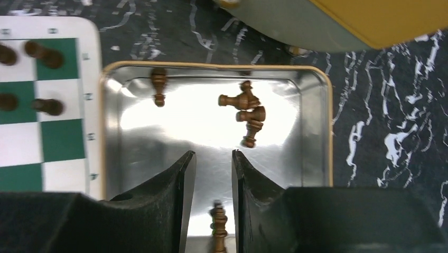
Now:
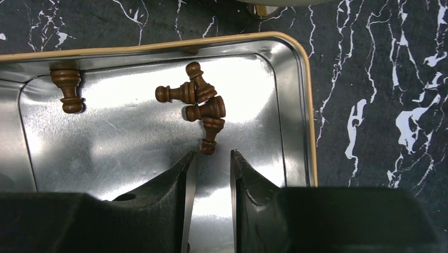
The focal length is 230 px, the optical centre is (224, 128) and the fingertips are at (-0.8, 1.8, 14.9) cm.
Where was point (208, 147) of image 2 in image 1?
[251, 142]
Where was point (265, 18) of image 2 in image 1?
[297, 56]
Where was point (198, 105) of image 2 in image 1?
[248, 111]
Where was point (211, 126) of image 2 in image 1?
[254, 126]
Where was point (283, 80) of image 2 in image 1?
[308, 101]
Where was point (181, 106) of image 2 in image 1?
[233, 110]
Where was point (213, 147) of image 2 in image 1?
[254, 143]
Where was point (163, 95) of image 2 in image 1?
[224, 101]
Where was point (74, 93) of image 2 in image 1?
[162, 92]
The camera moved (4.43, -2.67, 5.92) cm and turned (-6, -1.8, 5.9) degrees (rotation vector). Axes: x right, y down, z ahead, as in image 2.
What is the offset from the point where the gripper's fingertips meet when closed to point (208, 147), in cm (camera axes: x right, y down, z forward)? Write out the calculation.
In image 1: (251, 142)
Lens distortion: small
Without the rotation = (251, 142) rotated by (6, 1.8, -5.9) degrees = (258, 115)
Disparity in x = 258 − 208 = 50 px
Pixels from centre = 258 − 224 = 34 px
Depth = (focal length × move right − pixels from centre × move ahead) ÷ disparity = (230 × 4.43 − 34 × 5.92) ÷ 50 = (1018.9 − 201.28) ÷ 50 = 817.62 ÷ 50 = 16.4 cm
Right of the camera = (x − centre x) × depth ÷ focal length = (208 − 224) × 16.4 ÷ 230 = -1.1 cm
Down from the camera = (y − centre y) × depth ÷ focal length = (147 − 128) × 16.4 ÷ 230 = 1.4 cm
Offset = (right, down, depth) − fingertips = (-1.1, 1.4, 16.4) − (-0.8, 1.8, 14.9) = (-0.3, -0.4, 1.5) cm
If I closed now, would that point be between the fingertips? maybe
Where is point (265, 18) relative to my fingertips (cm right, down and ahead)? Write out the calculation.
In image 1: (297, 56)
Lens distortion: small
Without the rotation = (297, 56) rotated by (6, 1.8, -5.9) degrees = (299, 20)
Disparity in x = 299 − 265 = 34 px
Pixels from centre = 299 − 224 = 75 px
Depth = (focal length × move right − pixels from centre × move ahead) ÷ disparity = (230 × 4.43 − 75 × 5.92) ÷ 34 = (1018.9 − 444) ÷ 34 = 574.9 ÷ 34 = 16.9 cm
Right of the camera = (x − centre x) × depth ÷ focal length = (265 − 224) × 16.9 ÷ 230 = 3.0 cm
Down from the camera = (y − centre y) × depth ÷ focal length = (18 − 128) × 16.9 ÷ 230 = -8.1 cm
Offset = (right, down, depth) − fingertips = (3.0, -8.1, 16.9) − (-0.8, 1.8, 14.9) = (3.8, -9.9, 2.0) cm
If I closed now, would that point be between the fingertips? no
